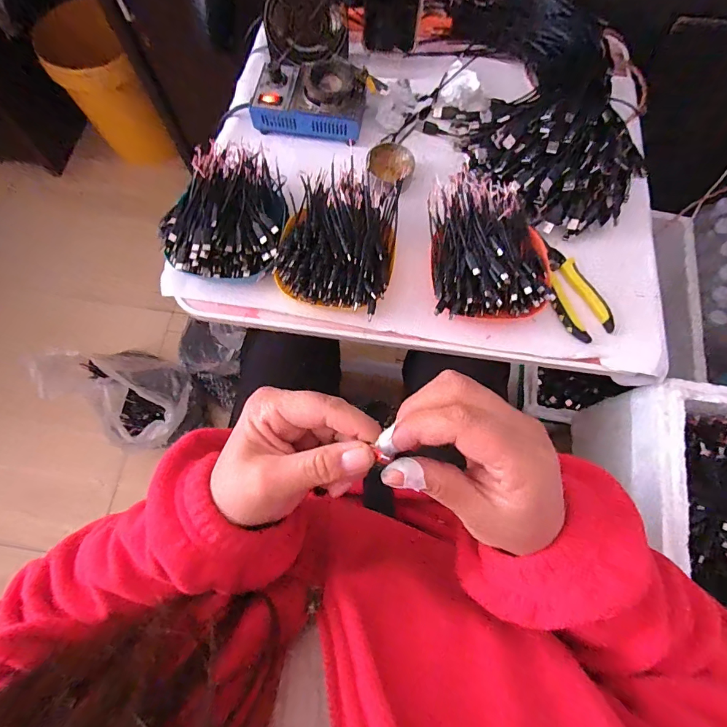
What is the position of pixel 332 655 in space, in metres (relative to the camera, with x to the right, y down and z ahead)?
(-0.017, 0.157, 0.215)

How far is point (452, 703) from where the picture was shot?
19.9 cm

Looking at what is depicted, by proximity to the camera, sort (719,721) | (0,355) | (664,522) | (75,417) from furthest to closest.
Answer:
1. (75,417)
2. (0,355)
3. (664,522)
4. (719,721)

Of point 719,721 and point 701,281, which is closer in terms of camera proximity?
point 719,721

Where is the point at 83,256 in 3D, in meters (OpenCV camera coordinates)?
(-0.829, -0.316, 1.187)

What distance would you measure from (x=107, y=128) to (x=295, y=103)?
83.9 cm

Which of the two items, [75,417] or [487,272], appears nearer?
[487,272]

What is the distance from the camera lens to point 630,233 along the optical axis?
0.505 meters

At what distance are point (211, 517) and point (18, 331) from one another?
1265 mm

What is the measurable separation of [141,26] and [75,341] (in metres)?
0.862

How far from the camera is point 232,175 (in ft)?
1.594

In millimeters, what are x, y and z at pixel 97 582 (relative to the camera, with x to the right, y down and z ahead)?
(-174, 143, 262)

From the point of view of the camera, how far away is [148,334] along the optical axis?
1.321 metres

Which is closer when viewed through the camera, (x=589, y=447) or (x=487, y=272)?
(x=487, y=272)

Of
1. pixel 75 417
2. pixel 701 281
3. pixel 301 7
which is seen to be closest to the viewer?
pixel 301 7

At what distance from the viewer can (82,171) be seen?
3.750ft

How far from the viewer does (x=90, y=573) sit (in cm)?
26.8

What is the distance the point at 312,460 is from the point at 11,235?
1.371 m

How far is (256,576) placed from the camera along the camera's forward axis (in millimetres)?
254

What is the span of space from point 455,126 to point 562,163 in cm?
17.1

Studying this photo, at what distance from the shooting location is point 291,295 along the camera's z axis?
0.462 metres

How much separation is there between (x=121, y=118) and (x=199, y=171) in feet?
2.781

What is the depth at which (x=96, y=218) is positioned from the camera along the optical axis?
1.186 m
